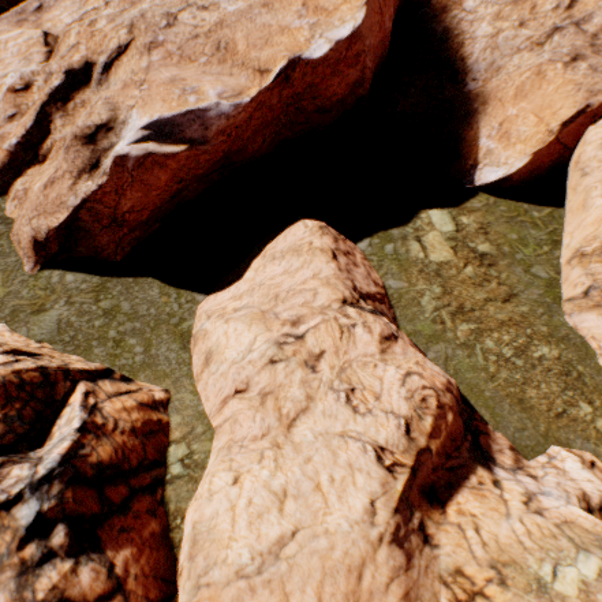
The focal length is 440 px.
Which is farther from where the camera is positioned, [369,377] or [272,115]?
[272,115]

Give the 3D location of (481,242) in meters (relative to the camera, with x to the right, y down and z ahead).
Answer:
(10.22, -3.35, 25.91)

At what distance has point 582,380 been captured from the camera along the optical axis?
2023cm

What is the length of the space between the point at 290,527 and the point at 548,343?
15.3 m

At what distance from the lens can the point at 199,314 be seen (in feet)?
69.2

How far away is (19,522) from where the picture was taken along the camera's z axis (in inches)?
430

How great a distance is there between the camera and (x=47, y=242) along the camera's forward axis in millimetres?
22100

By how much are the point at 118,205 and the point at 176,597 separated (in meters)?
17.2

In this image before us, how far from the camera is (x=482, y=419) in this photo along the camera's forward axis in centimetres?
1817

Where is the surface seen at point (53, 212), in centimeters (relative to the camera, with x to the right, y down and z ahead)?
(-1288, -461, 2185)

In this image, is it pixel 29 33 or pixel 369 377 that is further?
pixel 29 33

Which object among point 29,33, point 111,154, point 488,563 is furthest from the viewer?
point 29,33

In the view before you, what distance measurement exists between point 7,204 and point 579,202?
3247 centimetres

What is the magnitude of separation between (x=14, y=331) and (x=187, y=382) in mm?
9087

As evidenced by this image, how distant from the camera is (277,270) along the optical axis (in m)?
21.3

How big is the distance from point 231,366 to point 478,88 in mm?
27490

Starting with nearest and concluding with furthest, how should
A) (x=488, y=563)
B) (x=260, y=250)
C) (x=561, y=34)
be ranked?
(x=488, y=563) → (x=260, y=250) → (x=561, y=34)

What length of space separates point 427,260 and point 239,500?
16.6 m

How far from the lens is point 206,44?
93.8 feet

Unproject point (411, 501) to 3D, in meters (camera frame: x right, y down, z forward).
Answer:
(3.42, 6.31, 13.96)

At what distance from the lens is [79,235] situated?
897 inches

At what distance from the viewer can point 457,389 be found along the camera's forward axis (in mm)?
17993

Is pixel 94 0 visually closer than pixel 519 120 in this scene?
No
